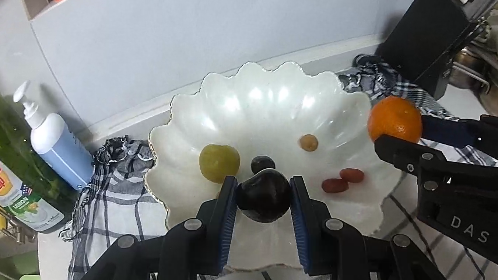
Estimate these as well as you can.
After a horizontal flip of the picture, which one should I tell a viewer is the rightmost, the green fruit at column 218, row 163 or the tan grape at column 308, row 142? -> The green fruit.
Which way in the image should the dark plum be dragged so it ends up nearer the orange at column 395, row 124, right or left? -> Right.
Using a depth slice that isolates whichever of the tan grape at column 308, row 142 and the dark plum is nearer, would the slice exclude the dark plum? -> No.
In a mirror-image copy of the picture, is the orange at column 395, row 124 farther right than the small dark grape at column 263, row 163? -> No.
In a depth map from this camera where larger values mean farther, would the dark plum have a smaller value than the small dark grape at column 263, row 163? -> Yes.
